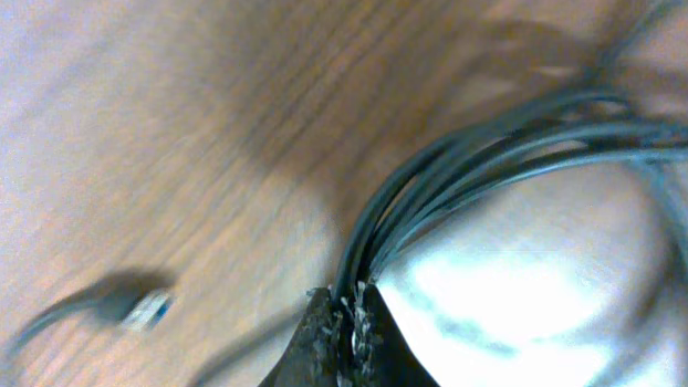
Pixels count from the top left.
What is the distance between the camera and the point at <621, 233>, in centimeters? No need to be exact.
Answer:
I'd estimate 10 centimeters.
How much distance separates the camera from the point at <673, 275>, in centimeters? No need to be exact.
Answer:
It's roughly 10 centimeters from the lens.
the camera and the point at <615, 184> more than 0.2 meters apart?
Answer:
no
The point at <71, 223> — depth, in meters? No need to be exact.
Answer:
It's roughly 0.14 meters from the lens.
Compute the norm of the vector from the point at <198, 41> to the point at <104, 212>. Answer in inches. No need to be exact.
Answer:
~3 inches
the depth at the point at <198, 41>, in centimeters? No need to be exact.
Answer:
11 centimeters or so.
